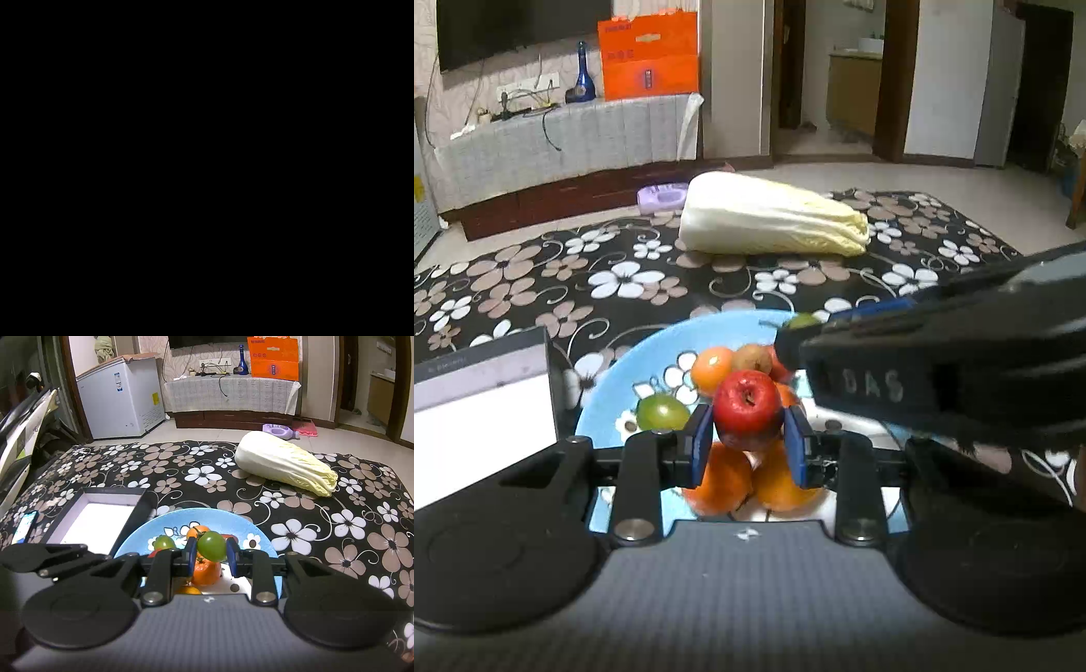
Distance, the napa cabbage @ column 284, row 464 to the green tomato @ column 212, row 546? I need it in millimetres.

242 mm

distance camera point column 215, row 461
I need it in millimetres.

445 mm

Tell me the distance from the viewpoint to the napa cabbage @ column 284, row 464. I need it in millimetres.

319 mm

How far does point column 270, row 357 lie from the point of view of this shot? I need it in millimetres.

1207 mm

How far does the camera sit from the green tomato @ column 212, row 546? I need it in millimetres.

137 mm

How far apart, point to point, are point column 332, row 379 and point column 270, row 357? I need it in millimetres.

777 mm

